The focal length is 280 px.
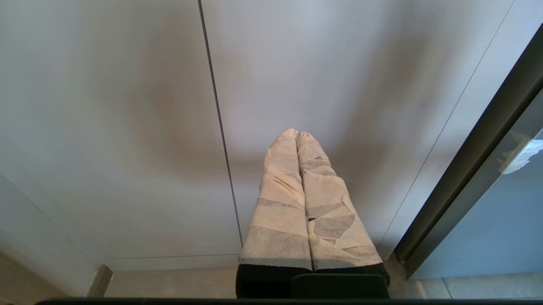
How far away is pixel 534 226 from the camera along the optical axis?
724 millimetres

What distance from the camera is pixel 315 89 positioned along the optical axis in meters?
0.487

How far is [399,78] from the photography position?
48.1 centimetres

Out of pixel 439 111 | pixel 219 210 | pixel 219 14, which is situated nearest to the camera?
pixel 219 14

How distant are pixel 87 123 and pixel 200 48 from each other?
26.6 cm

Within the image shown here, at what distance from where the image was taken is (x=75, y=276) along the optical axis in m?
0.832

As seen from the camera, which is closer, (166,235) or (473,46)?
(473,46)

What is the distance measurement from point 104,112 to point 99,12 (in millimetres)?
176

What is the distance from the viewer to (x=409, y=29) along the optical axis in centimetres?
42.1

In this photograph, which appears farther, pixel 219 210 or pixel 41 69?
pixel 219 210

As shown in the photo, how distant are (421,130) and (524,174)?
0.223m

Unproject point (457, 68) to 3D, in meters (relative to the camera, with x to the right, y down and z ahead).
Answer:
(0.325, -0.152, 0.475)

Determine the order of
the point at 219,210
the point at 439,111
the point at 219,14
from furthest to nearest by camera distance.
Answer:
the point at 219,210 > the point at 439,111 > the point at 219,14

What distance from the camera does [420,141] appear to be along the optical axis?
0.594 m

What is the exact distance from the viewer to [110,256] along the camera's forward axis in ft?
2.921

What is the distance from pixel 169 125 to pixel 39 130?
237 millimetres

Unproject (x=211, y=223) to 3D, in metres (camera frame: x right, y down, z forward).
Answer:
(-0.170, 0.193, 0.787)

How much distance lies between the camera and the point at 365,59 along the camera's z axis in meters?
0.452

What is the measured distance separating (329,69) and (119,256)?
0.875m

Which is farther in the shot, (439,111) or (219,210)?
(219,210)

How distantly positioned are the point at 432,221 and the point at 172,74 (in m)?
0.787

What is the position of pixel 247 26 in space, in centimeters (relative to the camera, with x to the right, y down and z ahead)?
(-3.6, -19.1, 40.1)

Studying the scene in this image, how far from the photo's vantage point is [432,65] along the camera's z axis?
0.466 m
